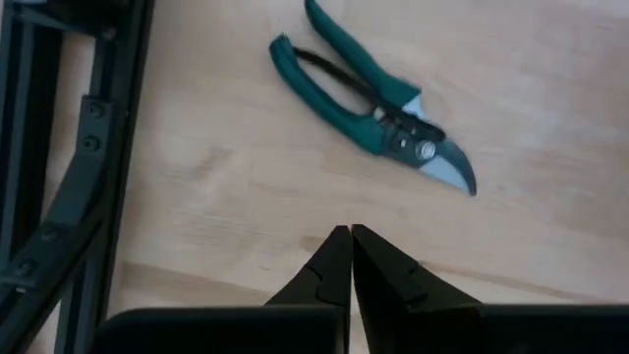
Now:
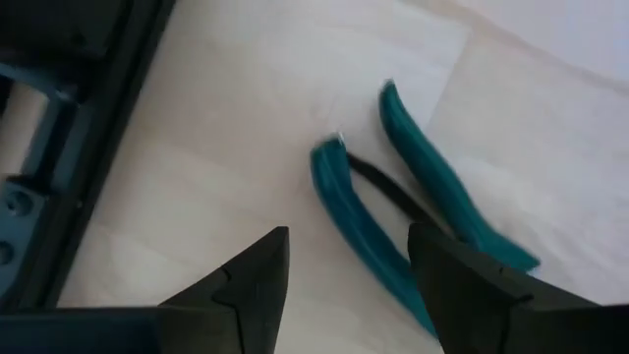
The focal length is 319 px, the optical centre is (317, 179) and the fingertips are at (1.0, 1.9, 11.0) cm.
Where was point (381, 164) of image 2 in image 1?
[316, 50]
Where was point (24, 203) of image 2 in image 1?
[99, 108]
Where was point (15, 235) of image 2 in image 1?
[98, 130]
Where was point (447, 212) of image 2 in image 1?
[363, 73]
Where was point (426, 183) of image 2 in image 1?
[346, 56]
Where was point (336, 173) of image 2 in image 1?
[287, 57]
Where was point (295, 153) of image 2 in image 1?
[258, 52]
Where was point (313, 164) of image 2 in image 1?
[272, 54]
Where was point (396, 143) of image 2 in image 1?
[322, 33]
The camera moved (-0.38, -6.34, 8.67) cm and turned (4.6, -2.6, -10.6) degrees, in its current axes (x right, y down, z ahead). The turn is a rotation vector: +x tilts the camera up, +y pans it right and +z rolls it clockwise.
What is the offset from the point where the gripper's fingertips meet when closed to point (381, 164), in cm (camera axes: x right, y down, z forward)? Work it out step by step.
Same point in image 1: (316, 50)
Lens distortion: small
Corrected for the turn = (316, 50) rotated by (-4.6, 2.6, 10.6) degrees = (351, 82)
Shift in y = 82 - 164 = -82 px
Pixels from centre = 82 - 179 = -97 px
Depth = (focal length * move down - pixels from centre * move ahead) / shift = (319 * (-6.34) - (-97) * 8.67) / (-82) = (-2022.46 - (-840.99)) / (-82) = -1181.47 / (-82) = 14.4 cm
Right of the camera = (x - centre x) * depth / focal length = (381 - 317) * 14.4 / 319 = 2.9 cm
Down from the camera = (y - centre y) * depth / focal length = (164 - 179) * 14.4 / 319 = -0.7 cm
Offset = (right, down, depth) - fingertips = (2.9, -0.7, 14.4) - (1.0, 1.9, 11.0) = (1.9, -2.6, 3.4) cm
Between the fingers? no
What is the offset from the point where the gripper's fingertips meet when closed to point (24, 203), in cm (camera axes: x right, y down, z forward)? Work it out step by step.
Same point in image 1: (99, 108)
Lens distortion: small
Corrected for the turn = (99, 108) rotated by (-4.6, 2.6, 10.6) degrees = (137, 100)
Shift in x = 137 - 24 = 113 px
Pixels from centre = 137 - 317 = -180 px
Depth = (focal length * move right - pixels from centre * move ahead) / shift = (319 * (-0.38) - (-180) * 8.67) / 113 = (-121.22 - (-1560.6)) / 113 = 1439.38 / 113 = 12.7 cm
Right of the camera = (x - centre x) * depth / focal length = (24 - 317) * 12.7 / 319 = -11.7 cm
Down from the camera = (y - centre y) * depth / focal length = (203 - 179) * 12.7 / 319 = 1.0 cm
Offset = (right, down, depth) - fingertips = (-11.7, 1.0, 12.7) - (1.0, 1.9, 11.0) = (-12.7, -0.9, 1.7) cm
Between the fingers? no
